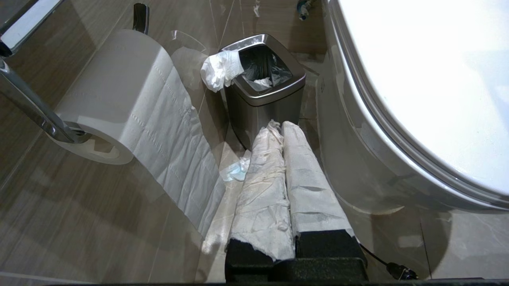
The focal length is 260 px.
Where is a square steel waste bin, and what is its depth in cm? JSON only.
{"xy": [257, 106], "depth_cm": 64.2}
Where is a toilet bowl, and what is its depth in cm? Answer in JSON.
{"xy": [412, 82], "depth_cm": 39.7}
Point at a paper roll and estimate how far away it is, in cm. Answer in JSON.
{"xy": [126, 100], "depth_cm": 18.6}
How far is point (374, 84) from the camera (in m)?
0.401
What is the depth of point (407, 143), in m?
0.355
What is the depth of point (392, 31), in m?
0.464
